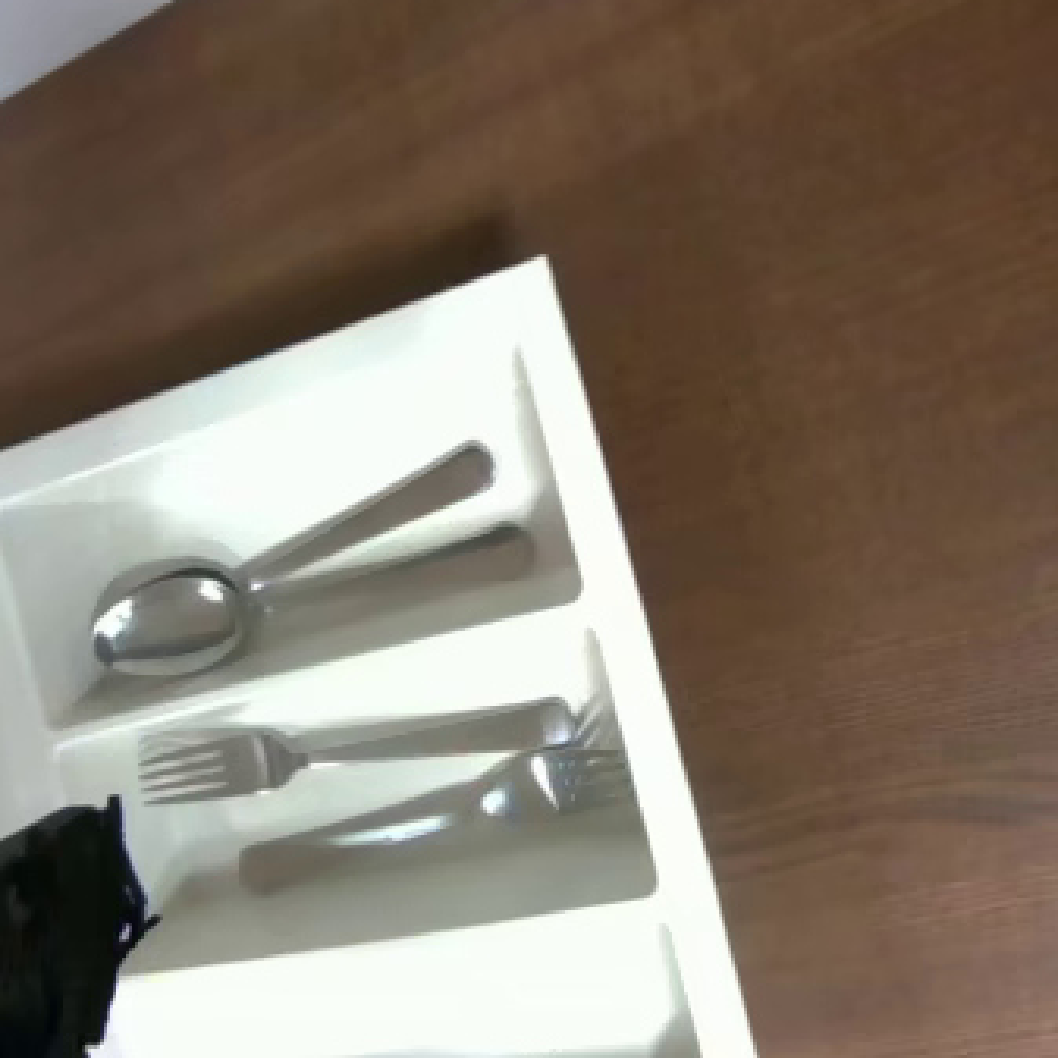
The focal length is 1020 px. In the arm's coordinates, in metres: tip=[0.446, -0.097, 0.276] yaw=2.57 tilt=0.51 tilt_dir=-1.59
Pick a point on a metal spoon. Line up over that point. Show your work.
Metal spoon: at (186, 604)
Where the gripper would land: (832, 590)
Gap right in the picture ≈ -0.262 m
Gap up in the picture ≈ -0.014 m
Picture right, in the arm's axes = (cos(yaw), sin(yaw)) = (cos(2.57), sin(2.57)) = (-0.841, 0.541)
Picture up, in the arm's axes = (-sin(yaw), cos(yaw)) = (-0.541, -0.841)
Move = gap right × picture right + gap up × picture up = -0.262 × (-0.841, 0.541) + (-0.014) × (-0.541, -0.841) = (0.228, -0.130) m
New position = tip + move = (0.446, -0.097) + (0.228, -0.130) = (0.674, -0.227) m
Length of the move = √(0.228² + (-0.130)²) = 0.262 m
Lined up before moving (within 0.02 m)? 0.262 ≥ 0.02, so no
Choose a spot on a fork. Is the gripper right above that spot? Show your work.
Fork: at (215, 761)
Where the gripper would land: (832, 590)
Gap right in the picture ≈ -0.254 m
Gap up in the picture ≈ -0.082 m
Picture right, in the arm's axes = (cos(yaw), sin(yaw)) = (cos(2.57), sin(2.57)) = (-0.841, 0.541)
Picture up, in the arm's axes = (-sin(yaw), cos(yaw)) = (-0.541, -0.841)
Move = gap right × picture right + gap up × picture up = -0.254 × (-0.841, 0.541) + (-0.082) × (-0.541, -0.841) = (0.258, -0.068) m
New position = tip + move = (0.446, -0.097) + (0.258, -0.068) = (0.704, -0.165) m
Length of the move = √(0.258² + (-0.068)²) = 0.267 m
Lined up (within 0.02 m)? 0.267 ≥ 0.02, so no
